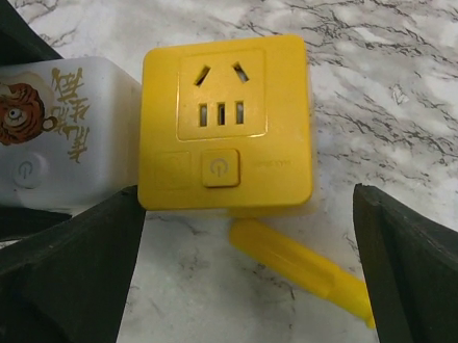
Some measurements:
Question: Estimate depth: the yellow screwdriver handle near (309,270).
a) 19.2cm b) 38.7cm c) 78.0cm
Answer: a

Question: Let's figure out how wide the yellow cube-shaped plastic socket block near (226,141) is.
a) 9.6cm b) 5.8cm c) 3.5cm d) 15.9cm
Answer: b

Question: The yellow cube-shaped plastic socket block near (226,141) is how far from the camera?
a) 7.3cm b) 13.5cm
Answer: b

